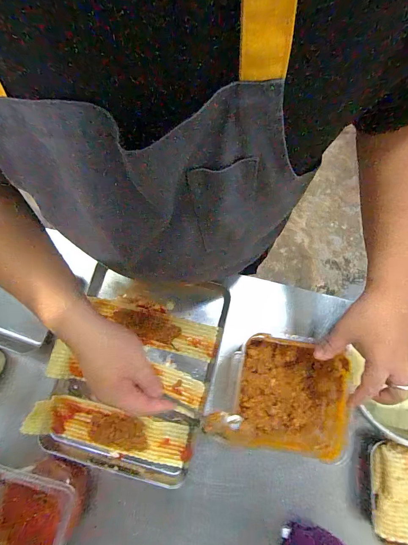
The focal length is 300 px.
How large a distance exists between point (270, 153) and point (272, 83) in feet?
0.190

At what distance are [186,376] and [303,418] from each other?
9.35 inches

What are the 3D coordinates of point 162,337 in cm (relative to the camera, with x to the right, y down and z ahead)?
(-8.6, 13.6, 63.0)

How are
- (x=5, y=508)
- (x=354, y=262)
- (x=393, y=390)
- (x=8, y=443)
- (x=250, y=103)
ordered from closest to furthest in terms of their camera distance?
(x=250, y=103)
(x=393, y=390)
(x=5, y=508)
(x=8, y=443)
(x=354, y=262)

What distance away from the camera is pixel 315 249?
1.459m

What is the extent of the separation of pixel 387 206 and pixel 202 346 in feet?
1.393

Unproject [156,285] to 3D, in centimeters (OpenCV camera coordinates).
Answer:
(-10.7, 2.9, 67.3)

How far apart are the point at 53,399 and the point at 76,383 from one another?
0.049 m

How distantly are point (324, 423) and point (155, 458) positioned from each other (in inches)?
12.85

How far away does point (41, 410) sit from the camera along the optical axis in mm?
581

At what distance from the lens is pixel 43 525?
52.5cm

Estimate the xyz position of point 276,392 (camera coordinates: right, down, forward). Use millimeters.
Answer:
(127, 211, 528)

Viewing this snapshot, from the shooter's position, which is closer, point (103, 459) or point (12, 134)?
point (12, 134)

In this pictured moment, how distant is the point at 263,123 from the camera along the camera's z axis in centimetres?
21.8

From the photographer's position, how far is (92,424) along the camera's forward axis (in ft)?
1.918

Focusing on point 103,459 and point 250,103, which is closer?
point 250,103

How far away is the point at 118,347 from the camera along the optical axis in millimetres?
347

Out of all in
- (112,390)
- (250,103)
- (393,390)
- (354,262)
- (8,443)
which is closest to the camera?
(250,103)

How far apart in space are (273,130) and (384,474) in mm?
642

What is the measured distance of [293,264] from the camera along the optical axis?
1.423m

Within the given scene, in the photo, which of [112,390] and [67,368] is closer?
[112,390]

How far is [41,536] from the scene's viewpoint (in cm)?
51.6

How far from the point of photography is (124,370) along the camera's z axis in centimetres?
34.7
